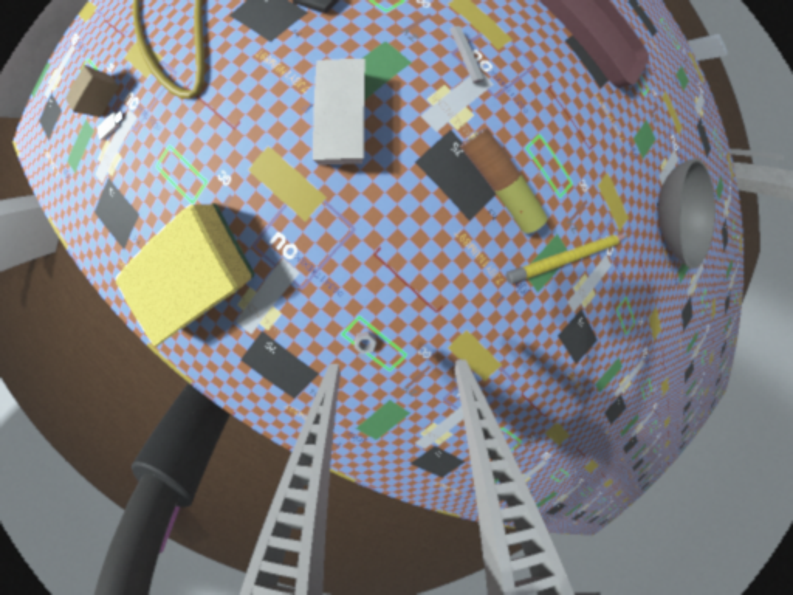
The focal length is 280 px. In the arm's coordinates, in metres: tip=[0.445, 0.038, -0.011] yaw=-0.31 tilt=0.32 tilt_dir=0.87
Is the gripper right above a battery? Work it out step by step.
Battery: pixel (505, 180)
Spot straight below the gripper: (384, 315)
Offset right in the image ~ 0.073 m
Offset up in the image ~ 0.087 m
Image right, in the arm's axes = (cos(yaw), sin(yaw)) = (cos(-0.31), sin(-0.31)) = (0.952, -0.305)
Image up, in the arm's axes = (-sin(yaw), cos(yaw)) = (0.305, 0.952)
Move = offset right * image right + offset up * image up = 0.073 * (0.952, -0.305) + 0.087 * (0.305, 0.952) = (0.096, 0.061) m
Target = tip + move = (0.445, 0.038) + (0.096, 0.061) = (0.541, 0.099) m
Distance to move = sqrt(0.096**2 + 0.061**2) = 0.114 m
Lined up (within 0.02 m)? 0.114 >= 0.02, so no
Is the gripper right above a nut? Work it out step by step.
Nut: pixel (364, 347)
Spot straight below the gripper: (384, 315)
Offset right in the image ~ -0.014 m
Offset up in the image ~ -0.021 m
Image right, in the arm's axes = (cos(yaw), sin(yaw)) = (cos(-0.31), sin(-0.31)) = (0.952, -0.305)
Image up, in the arm's axes = (-sin(yaw), cos(yaw)) = (0.305, 0.952)
Move = offset right * image right + offset up * image up = -0.014 * (0.952, -0.305) + (-0.021) * (0.305, 0.952) = (-0.020, -0.016) m
Target = tip + move = (0.445, 0.038) + (-0.020, -0.016) = (0.425, 0.022) m
Distance to move = sqrt((-0.020)**2 + (-0.016)**2) = 0.026 m
Lined up (within 0.02 m)? 0.026 >= 0.02, so no
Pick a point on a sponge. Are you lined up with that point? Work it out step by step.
Sponge: pixel (183, 271)
Spot straight below the gripper: (384, 315)
Offset right in the image ~ -0.115 m
Offset up in the image ~ 0.048 m
Image right, in the arm's axes = (cos(yaw), sin(yaw)) = (cos(-0.31), sin(-0.31)) = (0.952, -0.305)
Image up, in the arm's axes = (-sin(yaw), cos(yaw)) = (0.305, 0.952)
Move = offset right * image right + offset up * image up = -0.115 * (0.952, -0.305) + 0.048 * (0.305, 0.952) = (-0.095, 0.081) m
Target = tip + move = (0.445, 0.038) + (-0.095, 0.081) = (0.350, 0.119) m
Distance to move = sqrt((-0.095)**2 + 0.081**2) = 0.125 m
Lined up (within 0.02 m)? 0.125 >= 0.02, so no
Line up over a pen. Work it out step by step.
Pen: pixel (562, 259)
Spot straight below the gripper: (384, 315)
Offset right in the image ~ 0.132 m
Offset up in the image ~ 0.036 m
Image right, in the arm's axes = (cos(yaw), sin(yaw)) = (cos(-0.31), sin(-0.31)) = (0.952, -0.305)
Image up, in the arm's axes = (-sin(yaw), cos(yaw)) = (0.305, 0.952)
Move = offset right * image right + offset up * image up = 0.132 * (0.952, -0.305) + 0.036 * (0.305, 0.952) = (0.137, -0.006) m
Target = tip + move = (0.445, 0.038) + (0.137, -0.006) = (0.582, 0.032) m
Distance to move = sqrt(0.137**2 + (-0.006)**2) = 0.137 m
Lined up before moving (within 0.02 m)? 0.137 >= 0.02, so no
